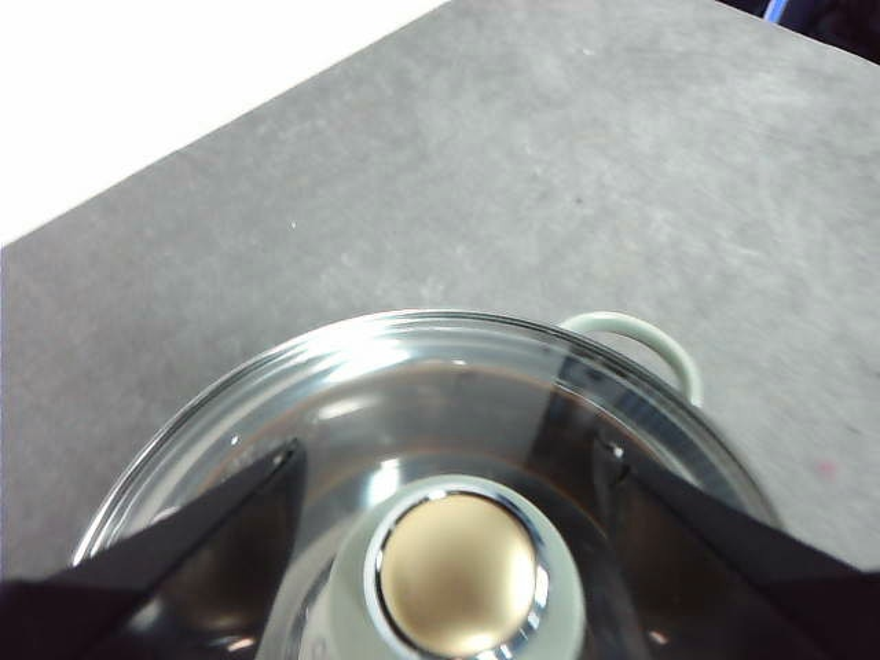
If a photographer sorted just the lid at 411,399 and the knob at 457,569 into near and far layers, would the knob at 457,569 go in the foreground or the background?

the foreground

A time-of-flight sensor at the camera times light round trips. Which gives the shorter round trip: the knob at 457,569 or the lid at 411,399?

the knob

